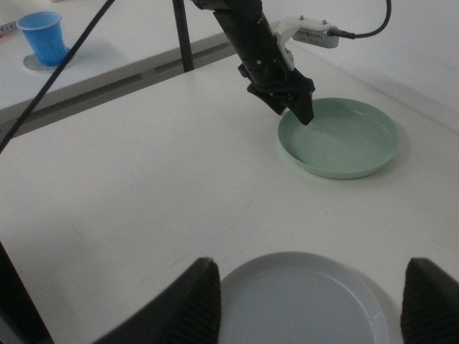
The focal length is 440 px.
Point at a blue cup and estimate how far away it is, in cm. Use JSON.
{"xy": [43, 38], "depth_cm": 76.3}
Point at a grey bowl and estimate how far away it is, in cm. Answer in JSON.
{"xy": [292, 281], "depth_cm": 47.7}
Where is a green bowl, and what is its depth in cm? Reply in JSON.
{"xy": [342, 145], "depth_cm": 64.1}
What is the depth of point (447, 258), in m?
0.51
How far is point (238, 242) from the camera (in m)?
0.52
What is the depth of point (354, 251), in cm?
51.0
